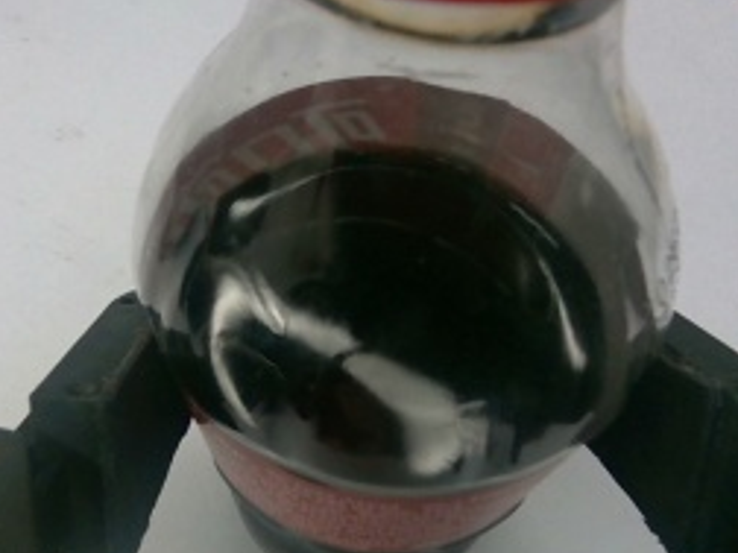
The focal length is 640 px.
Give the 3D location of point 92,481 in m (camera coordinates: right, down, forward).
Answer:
(-0.029, 0.021, 0.064)

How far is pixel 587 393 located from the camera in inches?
2.85

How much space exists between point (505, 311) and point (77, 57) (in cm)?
24.0

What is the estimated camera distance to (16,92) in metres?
0.233

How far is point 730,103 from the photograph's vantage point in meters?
0.246

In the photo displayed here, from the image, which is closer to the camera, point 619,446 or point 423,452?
point 423,452

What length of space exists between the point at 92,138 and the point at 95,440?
0.186 meters

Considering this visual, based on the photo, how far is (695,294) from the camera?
19.6 cm

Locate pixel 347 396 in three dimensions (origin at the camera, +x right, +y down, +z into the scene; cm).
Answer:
(-0.2, 1.2, 6.5)

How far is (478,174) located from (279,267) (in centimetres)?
2.3

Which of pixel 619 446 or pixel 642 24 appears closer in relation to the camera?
pixel 619 446

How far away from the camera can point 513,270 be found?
0.220 feet

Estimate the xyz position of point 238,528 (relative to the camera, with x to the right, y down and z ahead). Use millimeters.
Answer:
(-31, 61, 149)

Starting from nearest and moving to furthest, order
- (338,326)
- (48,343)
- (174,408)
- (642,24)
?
(338,326) < (174,408) < (48,343) < (642,24)

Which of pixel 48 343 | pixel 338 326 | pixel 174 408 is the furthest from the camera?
pixel 48 343

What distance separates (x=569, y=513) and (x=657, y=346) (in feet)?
0.300

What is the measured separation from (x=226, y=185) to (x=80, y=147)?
0.582 feet

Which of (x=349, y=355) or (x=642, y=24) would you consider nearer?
(x=349, y=355)

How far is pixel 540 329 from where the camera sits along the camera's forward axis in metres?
0.068

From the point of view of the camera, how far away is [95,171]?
212 mm

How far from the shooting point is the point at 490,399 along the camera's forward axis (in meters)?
0.067

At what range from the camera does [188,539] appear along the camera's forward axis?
147mm
